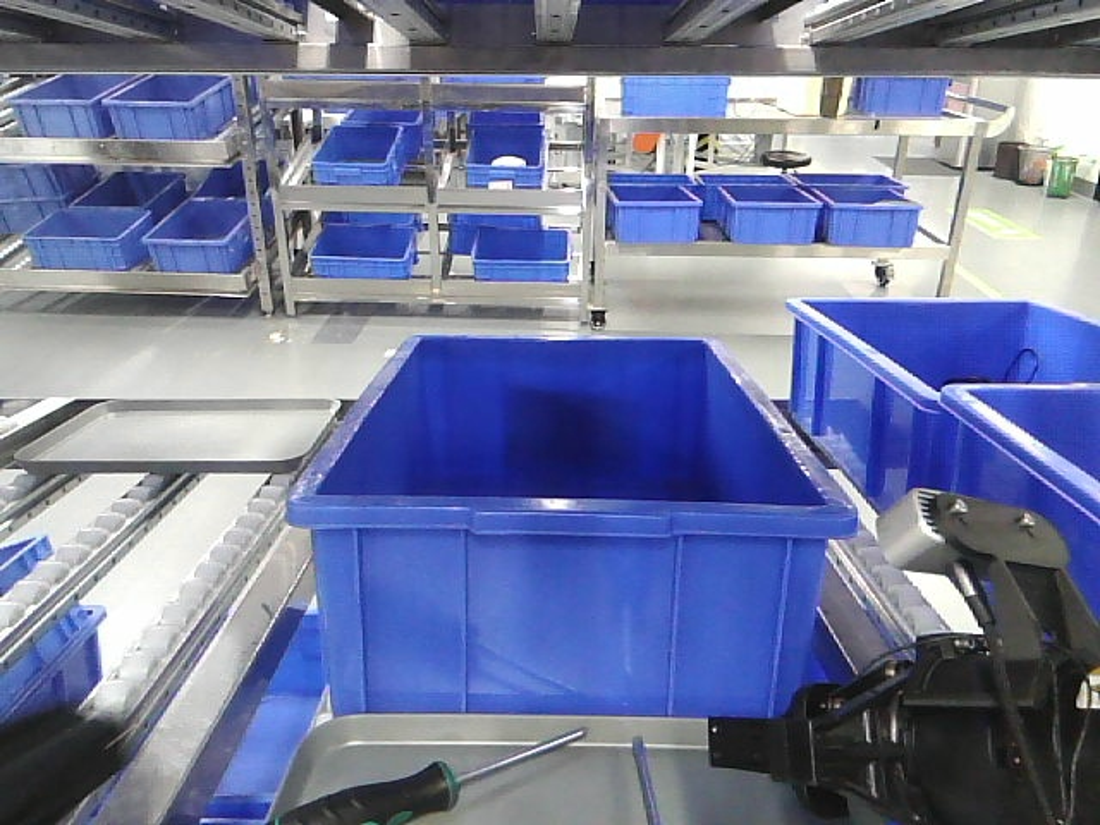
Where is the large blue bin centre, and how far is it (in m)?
(506, 525), 0.510 m
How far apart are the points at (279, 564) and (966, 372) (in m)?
0.973
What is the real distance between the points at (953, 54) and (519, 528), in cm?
85.0
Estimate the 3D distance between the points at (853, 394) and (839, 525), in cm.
49.7
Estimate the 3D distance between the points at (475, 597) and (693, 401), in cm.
48.2
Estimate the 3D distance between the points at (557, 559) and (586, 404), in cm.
44.8
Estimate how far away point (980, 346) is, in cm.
119.6
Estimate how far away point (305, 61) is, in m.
1.011
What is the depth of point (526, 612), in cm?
55.0
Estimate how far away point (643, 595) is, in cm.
54.7
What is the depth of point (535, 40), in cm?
101.6
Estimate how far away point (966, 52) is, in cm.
99.7
